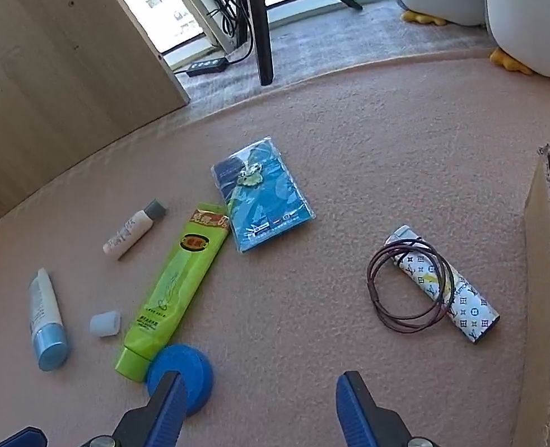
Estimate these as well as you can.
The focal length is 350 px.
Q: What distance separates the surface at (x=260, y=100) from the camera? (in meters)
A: About 0.354 meters.
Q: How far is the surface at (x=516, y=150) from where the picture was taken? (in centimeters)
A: About 21.1 centimeters.
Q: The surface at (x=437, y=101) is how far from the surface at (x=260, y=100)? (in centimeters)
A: About 17.9 centimeters.
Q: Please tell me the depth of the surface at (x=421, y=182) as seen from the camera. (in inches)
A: About 9.0 inches.
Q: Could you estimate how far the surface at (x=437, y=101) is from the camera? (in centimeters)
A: About 26.3 centimeters.
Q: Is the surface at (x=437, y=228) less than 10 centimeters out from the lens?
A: No.
